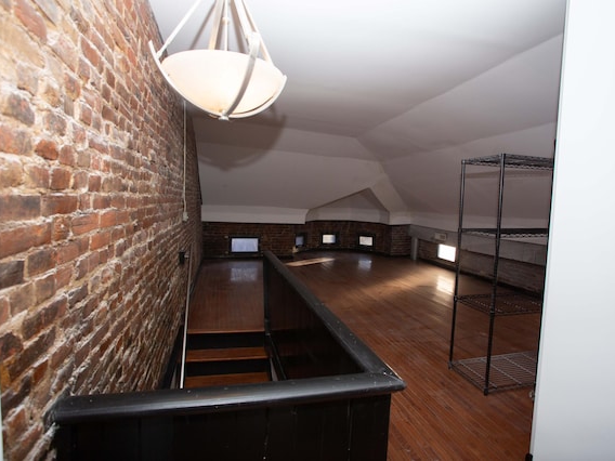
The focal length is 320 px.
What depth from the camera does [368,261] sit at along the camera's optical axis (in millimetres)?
7990

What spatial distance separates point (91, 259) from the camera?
1166 mm

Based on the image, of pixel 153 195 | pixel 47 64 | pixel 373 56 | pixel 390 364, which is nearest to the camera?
pixel 47 64

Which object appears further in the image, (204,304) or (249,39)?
(204,304)

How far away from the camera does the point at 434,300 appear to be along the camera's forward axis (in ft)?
16.5

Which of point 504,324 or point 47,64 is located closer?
point 47,64

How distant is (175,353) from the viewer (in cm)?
308

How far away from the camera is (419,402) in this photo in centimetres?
247

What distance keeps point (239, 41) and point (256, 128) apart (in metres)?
2.44

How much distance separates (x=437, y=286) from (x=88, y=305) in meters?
5.76

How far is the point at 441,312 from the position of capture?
4475 millimetres

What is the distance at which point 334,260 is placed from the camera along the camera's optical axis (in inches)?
314

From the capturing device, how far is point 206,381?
328 centimetres

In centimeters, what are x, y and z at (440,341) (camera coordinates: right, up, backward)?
(147, -123, -353)

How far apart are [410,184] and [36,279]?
245 inches

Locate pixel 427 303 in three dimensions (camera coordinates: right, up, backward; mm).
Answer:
(1824, -1113, -4842)

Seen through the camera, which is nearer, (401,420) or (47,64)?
(47,64)

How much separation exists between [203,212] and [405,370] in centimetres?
565

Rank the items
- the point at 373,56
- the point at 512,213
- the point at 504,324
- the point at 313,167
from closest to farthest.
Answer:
the point at 373,56, the point at 504,324, the point at 512,213, the point at 313,167

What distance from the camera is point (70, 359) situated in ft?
3.34

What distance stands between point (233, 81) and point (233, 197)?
5.99m

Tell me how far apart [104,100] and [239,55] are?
59cm

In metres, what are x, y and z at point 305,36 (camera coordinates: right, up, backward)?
(-0.01, 1.37, -2.24)
